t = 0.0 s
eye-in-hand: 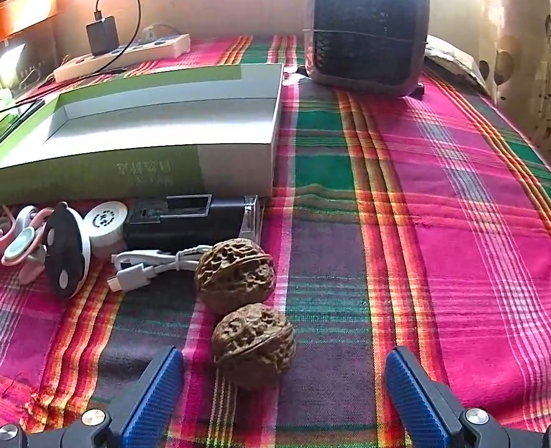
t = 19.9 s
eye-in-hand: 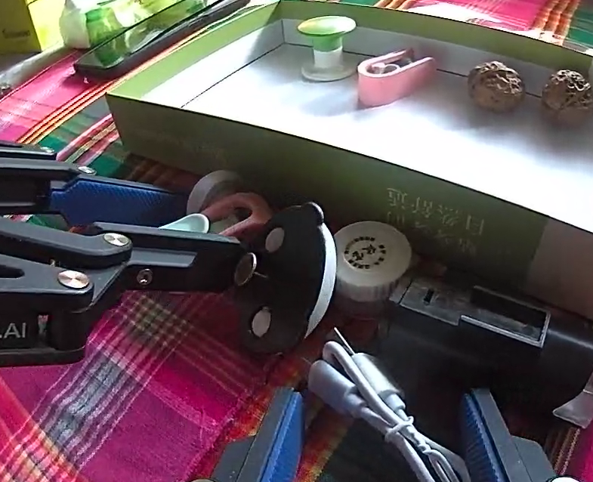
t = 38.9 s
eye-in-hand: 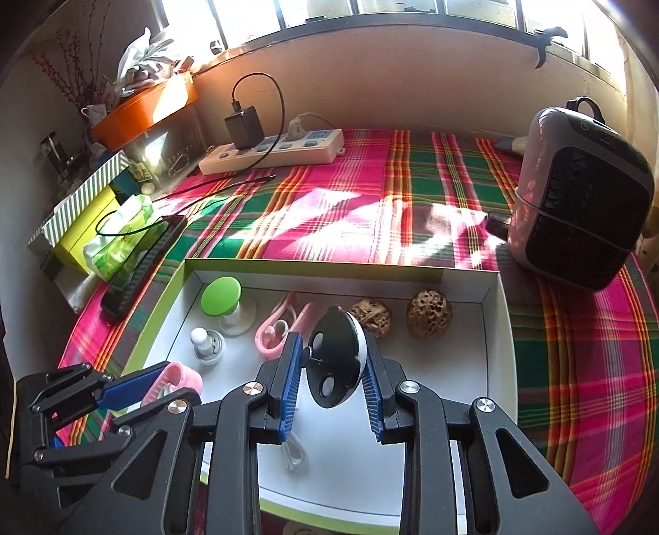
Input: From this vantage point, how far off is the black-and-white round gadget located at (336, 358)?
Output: The black-and-white round gadget located at (336, 358) sits 10.5 cm from the camera.
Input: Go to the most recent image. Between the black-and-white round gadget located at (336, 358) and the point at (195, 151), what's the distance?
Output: The distance of the black-and-white round gadget located at (336, 358) from the point at (195, 151) is about 57.9 cm.
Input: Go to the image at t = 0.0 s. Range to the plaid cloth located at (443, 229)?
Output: The distance between the camera and the plaid cloth located at (443, 229) comes out to 16.7 cm.
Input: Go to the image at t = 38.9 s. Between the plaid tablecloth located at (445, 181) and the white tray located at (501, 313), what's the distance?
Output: The distance separating the plaid tablecloth located at (445, 181) and the white tray located at (501, 313) is roughly 19.0 cm.
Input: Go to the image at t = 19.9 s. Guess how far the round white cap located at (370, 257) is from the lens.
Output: Relative to the camera, the round white cap located at (370, 257) sits at a depth of 13.9 cm.
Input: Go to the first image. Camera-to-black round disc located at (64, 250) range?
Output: The black round disc located at (64, 250) has a depth from the camera of 13.4 cm.
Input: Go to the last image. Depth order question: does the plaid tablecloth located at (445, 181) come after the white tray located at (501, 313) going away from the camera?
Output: yes
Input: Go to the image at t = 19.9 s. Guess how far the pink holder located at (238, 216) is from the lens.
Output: Along the camera's viewing axis, the pink holder located at (238, 216) is 16.6 cm out.
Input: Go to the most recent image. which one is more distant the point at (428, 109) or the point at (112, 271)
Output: Measured from the camera, the farther of the point at (428, 109) and the point at (112, 271) is the point at (428, 109).
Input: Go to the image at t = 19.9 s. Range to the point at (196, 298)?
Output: Along the camera's viewing axis, the point at (196, 298) is 16.2 cm out.
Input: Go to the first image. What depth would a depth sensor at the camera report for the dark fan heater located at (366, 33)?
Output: The z-distance from the camera to the dark fan heater located at (366, 33) is 25.6 cm.
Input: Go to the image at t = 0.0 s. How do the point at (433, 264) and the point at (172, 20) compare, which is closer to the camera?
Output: In the depth comparison of the point at (433, 264) and the point at (172, 20), the closer one is the point at (433, 264).
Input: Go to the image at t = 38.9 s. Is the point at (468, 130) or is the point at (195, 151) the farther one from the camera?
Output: Out of the point at (468, 130) and the point at (195, 151), the one further from the camera is the point at (195, 151).
